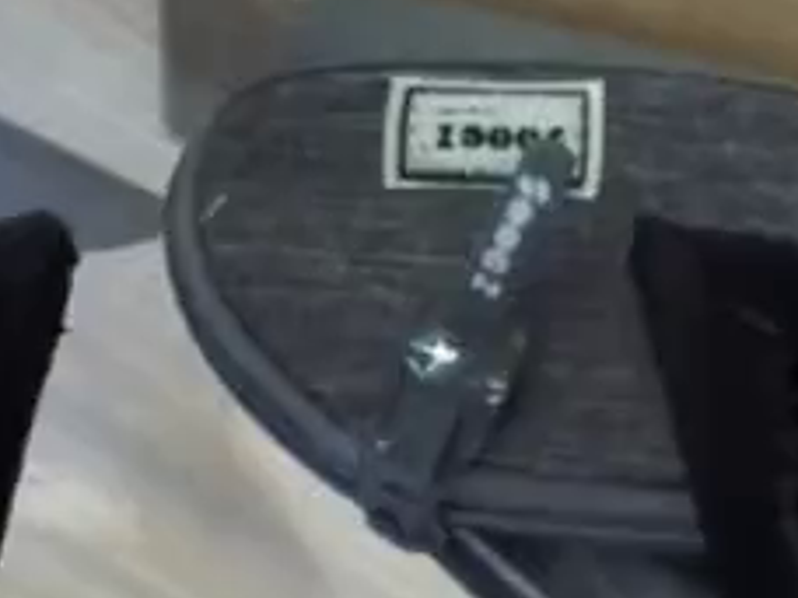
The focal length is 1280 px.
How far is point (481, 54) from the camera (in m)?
0.237
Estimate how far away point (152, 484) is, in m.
0.335
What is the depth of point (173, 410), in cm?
32.1
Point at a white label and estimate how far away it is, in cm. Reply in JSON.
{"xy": [460, 127], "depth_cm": 22.1}
